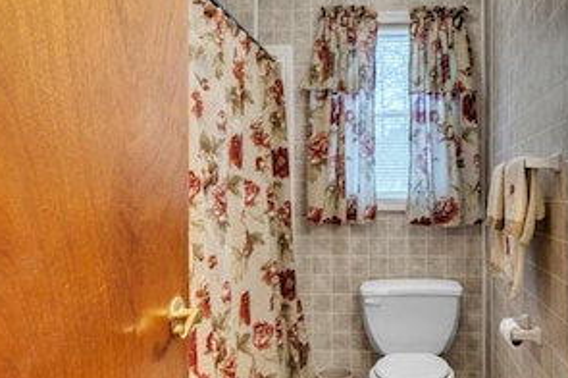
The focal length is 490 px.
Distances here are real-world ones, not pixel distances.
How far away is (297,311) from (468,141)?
1.20 metres

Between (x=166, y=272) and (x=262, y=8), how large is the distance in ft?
6.92

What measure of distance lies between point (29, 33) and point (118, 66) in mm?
149

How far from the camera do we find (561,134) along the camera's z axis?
1159 mm

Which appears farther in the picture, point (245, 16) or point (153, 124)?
point (245, 16)

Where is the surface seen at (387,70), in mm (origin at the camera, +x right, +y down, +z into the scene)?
(566, -621, 2510)

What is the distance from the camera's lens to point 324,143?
252 cm

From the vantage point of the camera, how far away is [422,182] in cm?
235

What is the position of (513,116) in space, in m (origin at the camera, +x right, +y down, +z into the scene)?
(0.89, -0.28, 1.74)

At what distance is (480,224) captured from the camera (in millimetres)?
2334

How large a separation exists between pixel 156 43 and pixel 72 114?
24cm

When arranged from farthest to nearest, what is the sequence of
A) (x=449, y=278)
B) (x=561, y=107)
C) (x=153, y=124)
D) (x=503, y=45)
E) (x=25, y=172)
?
(x=449, y=278) > (x=503, y=45) > (x=561, y=107) > (x=153, y=124) > (x=25, y=172)

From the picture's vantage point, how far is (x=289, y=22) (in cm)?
262

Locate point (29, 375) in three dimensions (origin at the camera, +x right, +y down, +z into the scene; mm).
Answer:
(-266, 204, 585)

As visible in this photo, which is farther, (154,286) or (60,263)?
(154,286)

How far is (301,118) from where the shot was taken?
8.54ft

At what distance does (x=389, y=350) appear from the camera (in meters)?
2.25

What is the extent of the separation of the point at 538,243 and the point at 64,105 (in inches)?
51.2

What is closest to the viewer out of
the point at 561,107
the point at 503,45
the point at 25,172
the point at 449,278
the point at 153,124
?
the point at 25,172

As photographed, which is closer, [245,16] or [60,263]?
[60,263]

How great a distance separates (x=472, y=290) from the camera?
232 cm

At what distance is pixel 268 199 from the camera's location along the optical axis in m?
2.23

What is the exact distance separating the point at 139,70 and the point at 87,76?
0.39 ft
